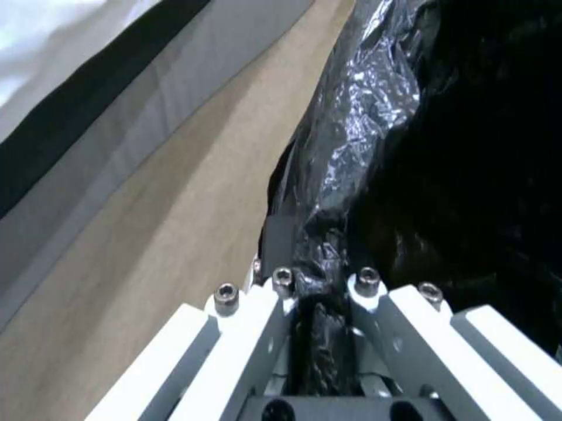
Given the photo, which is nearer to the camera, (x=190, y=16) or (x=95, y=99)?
(x=95, y=99)

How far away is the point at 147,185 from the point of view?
0.591 m

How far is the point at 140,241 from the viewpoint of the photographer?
0.526 metres

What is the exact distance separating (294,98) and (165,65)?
0.321 meters

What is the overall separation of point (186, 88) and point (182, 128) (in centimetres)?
7.4

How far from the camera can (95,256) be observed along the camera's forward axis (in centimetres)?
50.3

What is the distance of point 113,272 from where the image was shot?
491 mm

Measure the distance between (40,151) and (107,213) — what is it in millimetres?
217

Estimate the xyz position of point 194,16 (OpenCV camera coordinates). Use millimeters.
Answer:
(-174, -289, 564)

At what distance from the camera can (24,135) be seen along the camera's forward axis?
313 mm

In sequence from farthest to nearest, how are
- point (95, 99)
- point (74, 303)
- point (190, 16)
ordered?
1. point (190, 16)
2. point (74, 303)
3. point (95, 99)

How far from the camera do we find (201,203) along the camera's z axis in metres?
0.577

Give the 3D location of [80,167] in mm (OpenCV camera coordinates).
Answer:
(-342, -53, 479)

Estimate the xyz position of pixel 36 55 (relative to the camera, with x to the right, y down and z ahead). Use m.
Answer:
(-0.244, -0.115, 0.278)

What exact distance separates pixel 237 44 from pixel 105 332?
570 mm

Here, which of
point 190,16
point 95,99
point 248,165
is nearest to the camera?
point 95,99

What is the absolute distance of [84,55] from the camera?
336 mm

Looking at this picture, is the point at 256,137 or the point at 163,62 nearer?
the point at 163,62

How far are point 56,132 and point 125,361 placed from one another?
26.0 cm

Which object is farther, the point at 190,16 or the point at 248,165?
the point at 248,165

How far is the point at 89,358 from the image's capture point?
42.4 cm

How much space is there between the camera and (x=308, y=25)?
0.926 m

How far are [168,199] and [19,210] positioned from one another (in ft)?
0.749
